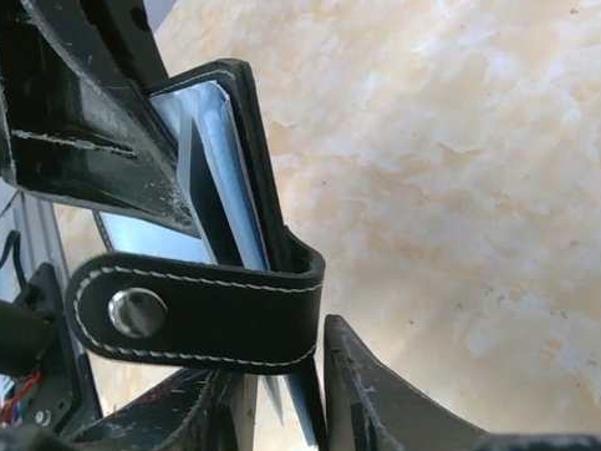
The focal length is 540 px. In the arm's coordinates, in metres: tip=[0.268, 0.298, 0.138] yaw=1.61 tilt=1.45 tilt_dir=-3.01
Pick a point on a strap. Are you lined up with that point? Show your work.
Strap: pixel (167, 312)
Going straight down, the gripper lands at: (467, 417)
Error right in the image ≈ 0.019 m (measured parallel to the ground, though from here the point appears left of the landing spot)
Error up in the image ≈ -0.021 m (measured parallel to the ground, though from here the point appears above the landing spot)
Image right, in the arm's axes = (cos(yaw), sin(yaw)) = (cos(1.61), sin(1.61)) = (-0.039, 0.999)
Image up, in the arm's axes = (-sin(yaw), cos(yaw)) = (-0.999, -0.039)
Move = error right × image right + error up × image up = 0.019 × (-0.039, 0.999) + (-0.021) × (-0.999, -0.039) = (0.020, 0.020) m
Goal = tip + move = (0.268, 0.298) + (0.020, 0.020) = (0.288, 0.318) m
Length of the move = √(0.020² + 0.020²) = 0.028 m
Lined up (within 0.02 m)? 0.028 ≥ 0.02, so no
